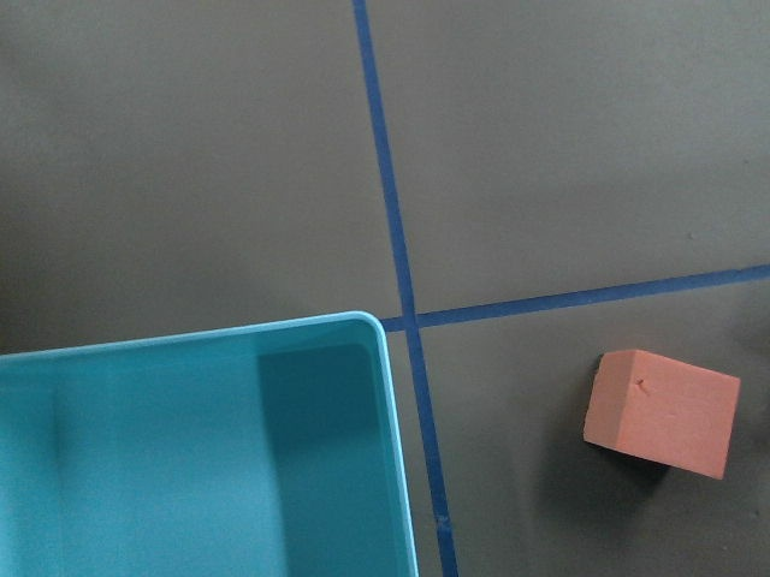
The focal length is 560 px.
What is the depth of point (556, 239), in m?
0.39
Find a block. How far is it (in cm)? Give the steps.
Location: (662, 409)
Edges: (649, 460), (677, 361)
Apparent size = √((677 − 649)² + (460 − 361)²) = 103 px
Actual size ≈ 5.9 cm
Depth = focal length × actual size / apparent size = 560 × 5.9 / 103 = 32.1 cm
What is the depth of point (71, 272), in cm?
38.2
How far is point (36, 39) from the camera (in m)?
0.40
